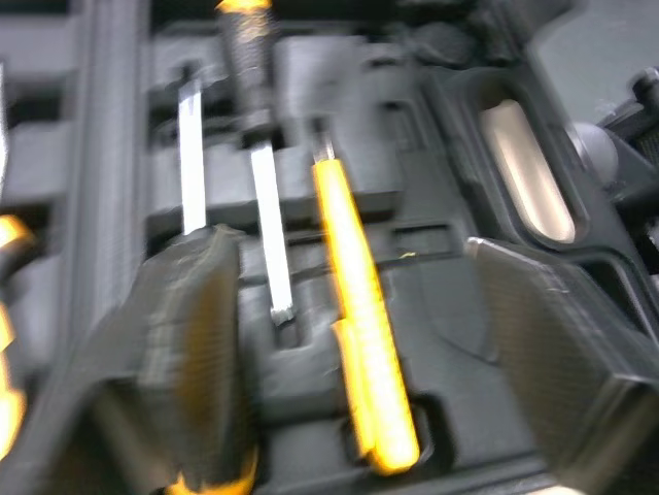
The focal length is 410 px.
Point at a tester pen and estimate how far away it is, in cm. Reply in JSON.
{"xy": [361, 352], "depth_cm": 12.1}
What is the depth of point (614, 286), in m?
0.149
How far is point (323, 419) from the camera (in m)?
0.116
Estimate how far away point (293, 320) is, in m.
0.127
